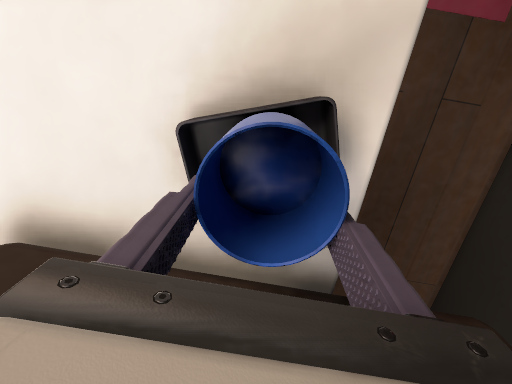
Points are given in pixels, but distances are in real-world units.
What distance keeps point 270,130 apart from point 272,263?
10.3cm

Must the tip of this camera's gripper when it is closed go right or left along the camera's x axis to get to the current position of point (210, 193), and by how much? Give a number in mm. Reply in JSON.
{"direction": "left", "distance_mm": 39}

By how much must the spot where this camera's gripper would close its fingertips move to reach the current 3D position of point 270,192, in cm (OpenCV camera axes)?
(0.5, -0.5, 2.2)

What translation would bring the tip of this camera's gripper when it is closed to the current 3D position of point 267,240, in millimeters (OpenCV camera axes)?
(1, 30, -11)

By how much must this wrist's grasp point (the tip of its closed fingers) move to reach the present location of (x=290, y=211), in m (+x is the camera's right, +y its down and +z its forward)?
(0.023, 0.012, 0.027)

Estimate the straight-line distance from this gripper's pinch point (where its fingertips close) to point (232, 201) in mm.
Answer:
35

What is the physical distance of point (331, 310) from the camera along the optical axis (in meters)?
0.074

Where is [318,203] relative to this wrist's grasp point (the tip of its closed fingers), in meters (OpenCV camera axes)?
(0.040, 0.003, -0.002)

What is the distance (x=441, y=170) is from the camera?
103.0 cm

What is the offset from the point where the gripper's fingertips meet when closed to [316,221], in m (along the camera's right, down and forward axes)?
(0.035, 0.015, -0.018)

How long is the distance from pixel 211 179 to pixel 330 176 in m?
0.084

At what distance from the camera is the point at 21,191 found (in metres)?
0.306

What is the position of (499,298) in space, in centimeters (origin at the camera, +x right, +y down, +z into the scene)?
(84.0, 36.7, 92.7)

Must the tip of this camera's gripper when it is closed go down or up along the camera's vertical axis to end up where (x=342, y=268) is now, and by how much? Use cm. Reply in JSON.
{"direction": "down", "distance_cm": 3.6}

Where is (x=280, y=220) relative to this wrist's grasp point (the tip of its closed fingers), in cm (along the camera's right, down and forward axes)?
(1.3, 1.8, 1.8)

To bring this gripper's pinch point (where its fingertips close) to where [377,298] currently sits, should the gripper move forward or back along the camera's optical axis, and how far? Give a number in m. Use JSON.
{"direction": "back", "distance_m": 0.102}

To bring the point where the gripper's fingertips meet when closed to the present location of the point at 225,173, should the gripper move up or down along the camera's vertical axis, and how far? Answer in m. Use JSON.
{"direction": "up", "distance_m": 0.021}

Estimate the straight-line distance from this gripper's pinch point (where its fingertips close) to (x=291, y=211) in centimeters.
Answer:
3.7

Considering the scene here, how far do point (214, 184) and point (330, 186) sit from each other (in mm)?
85

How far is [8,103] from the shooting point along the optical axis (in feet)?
0.896
